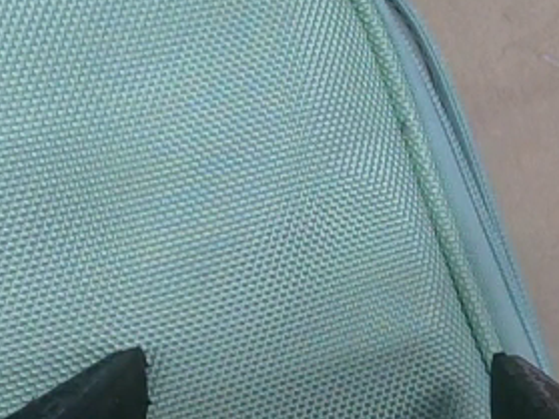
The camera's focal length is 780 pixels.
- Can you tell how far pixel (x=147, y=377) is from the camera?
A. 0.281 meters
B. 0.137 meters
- B.
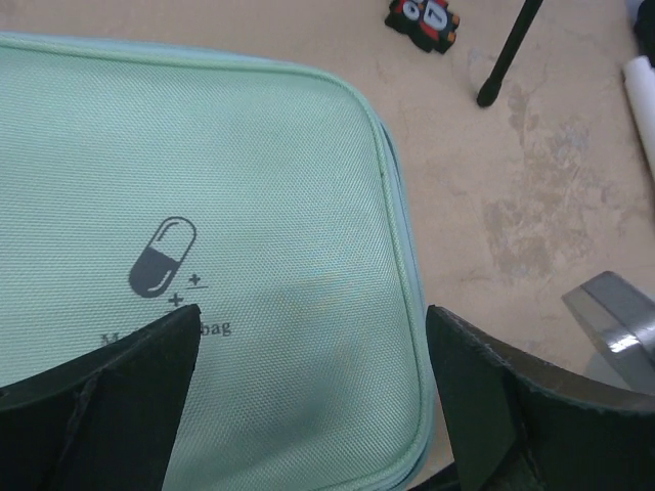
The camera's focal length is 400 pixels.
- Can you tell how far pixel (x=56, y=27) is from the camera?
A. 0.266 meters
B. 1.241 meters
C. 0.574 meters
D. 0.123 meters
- A.
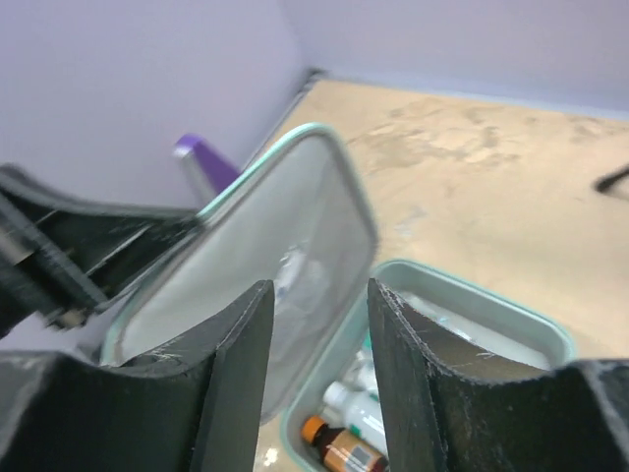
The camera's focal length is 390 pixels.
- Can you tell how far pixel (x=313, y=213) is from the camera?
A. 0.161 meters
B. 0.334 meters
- B.
